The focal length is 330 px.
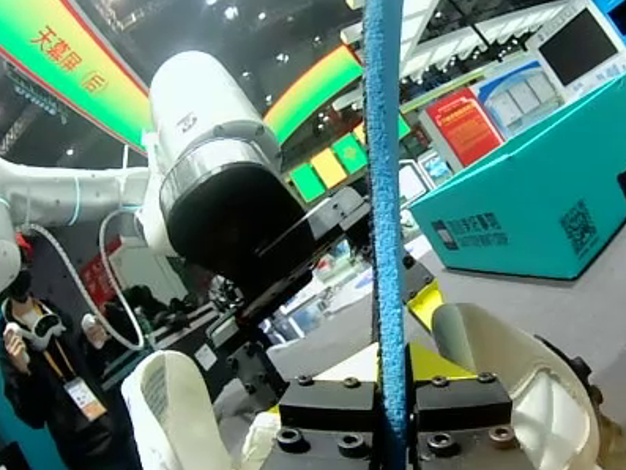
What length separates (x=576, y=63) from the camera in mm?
4565

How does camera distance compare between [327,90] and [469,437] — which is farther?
[327,90]

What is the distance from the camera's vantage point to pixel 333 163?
7563 millimetres

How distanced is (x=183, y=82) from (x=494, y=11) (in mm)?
9295

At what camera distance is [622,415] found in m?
0.097

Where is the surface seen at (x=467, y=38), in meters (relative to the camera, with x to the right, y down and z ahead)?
(3.698, -5.124, 6.865)

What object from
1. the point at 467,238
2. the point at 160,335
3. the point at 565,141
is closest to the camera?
the point at 565,141

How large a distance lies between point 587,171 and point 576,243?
7.9 centimetres

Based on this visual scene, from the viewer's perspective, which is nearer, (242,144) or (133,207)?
(242,144)

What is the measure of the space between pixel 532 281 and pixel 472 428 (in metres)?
0.316

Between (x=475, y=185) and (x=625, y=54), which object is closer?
(x=475, y=185)

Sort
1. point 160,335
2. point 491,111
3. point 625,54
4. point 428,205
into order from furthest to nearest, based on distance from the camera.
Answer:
point 491,111 → point 625,54 → point 160,335 → point 428,205

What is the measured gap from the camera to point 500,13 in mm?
6173

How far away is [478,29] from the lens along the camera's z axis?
21.703ft

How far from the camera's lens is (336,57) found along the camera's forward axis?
673.3 centimetres

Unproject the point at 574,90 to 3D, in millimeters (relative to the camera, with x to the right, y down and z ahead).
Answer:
(5302, -3108, 4934)

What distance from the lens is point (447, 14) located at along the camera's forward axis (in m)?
6.625

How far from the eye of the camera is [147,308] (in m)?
2.030

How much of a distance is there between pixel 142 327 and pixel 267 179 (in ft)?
6.845

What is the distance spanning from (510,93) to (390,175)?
8344 mm

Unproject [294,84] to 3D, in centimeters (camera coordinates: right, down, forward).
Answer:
(-56.9, -342.3, 718.7)

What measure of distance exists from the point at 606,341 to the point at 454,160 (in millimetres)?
7710

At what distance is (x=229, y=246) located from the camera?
7.32 inches
